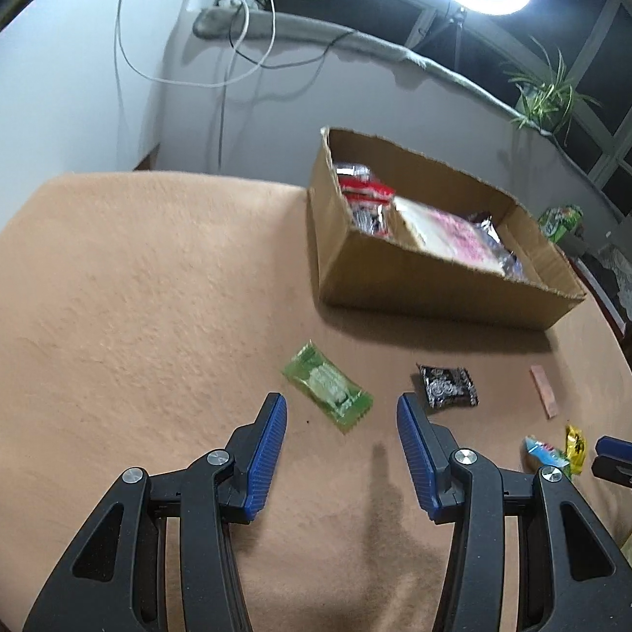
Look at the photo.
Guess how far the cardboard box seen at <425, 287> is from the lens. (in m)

about 0.172 m

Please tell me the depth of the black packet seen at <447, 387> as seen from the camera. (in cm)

about 16.9 cm

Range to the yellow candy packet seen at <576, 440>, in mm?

about 181 mm

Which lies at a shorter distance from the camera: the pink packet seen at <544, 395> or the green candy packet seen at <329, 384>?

the green candy packet

